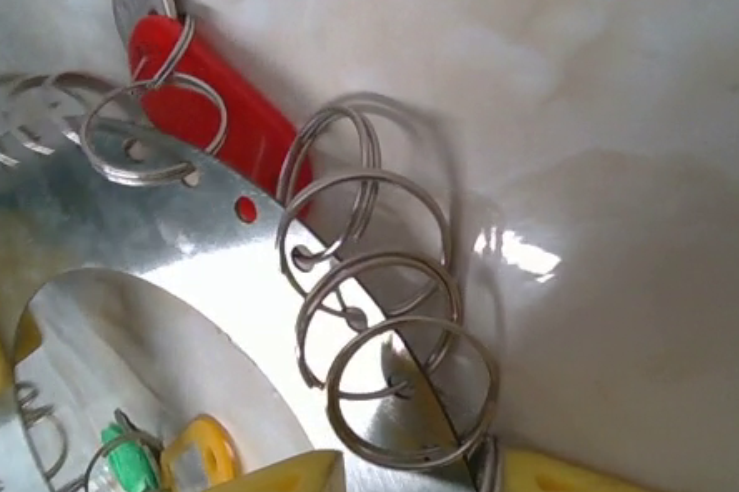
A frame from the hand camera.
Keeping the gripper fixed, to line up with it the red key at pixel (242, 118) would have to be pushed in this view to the right.
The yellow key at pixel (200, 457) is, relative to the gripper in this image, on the left.
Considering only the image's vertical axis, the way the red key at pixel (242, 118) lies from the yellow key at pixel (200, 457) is up.
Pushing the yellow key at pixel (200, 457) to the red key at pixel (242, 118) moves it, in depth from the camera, closer
